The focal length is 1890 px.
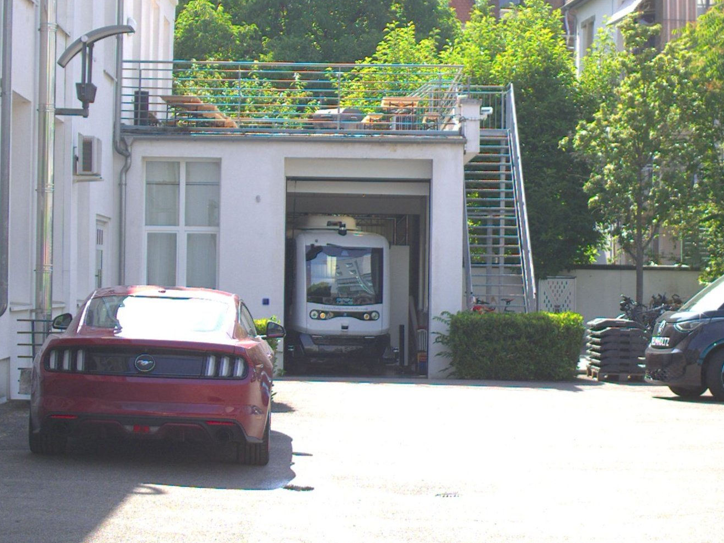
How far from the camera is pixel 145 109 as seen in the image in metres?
34.4

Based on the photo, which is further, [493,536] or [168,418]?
[168,418]

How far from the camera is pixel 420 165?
31901 millimetres

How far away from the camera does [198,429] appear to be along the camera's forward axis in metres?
14.2

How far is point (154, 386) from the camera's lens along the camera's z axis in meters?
14.2

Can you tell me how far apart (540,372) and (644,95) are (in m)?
10.5

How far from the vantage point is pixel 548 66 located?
42.5 meters

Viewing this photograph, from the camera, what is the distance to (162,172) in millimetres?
31659

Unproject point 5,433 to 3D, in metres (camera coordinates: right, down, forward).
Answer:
(-3.25, 1.47, 17.21)

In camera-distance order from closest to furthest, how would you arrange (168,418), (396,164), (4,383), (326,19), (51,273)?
(168,418) < (4,383) < (51,273) < (396,164) < (326,19)

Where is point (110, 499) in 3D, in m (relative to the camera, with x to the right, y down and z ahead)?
(-1.65, 1.49, 12.42)

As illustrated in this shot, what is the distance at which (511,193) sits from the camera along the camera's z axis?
138 ft

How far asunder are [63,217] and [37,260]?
0.60m

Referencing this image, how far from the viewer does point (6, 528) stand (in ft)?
35.4

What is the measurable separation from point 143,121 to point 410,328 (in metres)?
6.37

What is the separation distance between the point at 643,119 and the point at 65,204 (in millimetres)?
17811

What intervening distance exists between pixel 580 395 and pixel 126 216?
29.3ft

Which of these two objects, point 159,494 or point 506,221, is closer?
point 159,494

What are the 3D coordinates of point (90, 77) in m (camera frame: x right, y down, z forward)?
(-3.65, -2.59, 25.44)

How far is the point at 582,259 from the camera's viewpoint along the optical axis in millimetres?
41967

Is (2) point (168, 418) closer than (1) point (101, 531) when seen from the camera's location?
No

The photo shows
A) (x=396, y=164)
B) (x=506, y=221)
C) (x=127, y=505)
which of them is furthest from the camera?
(x=506, y=221)

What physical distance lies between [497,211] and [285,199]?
737 cm
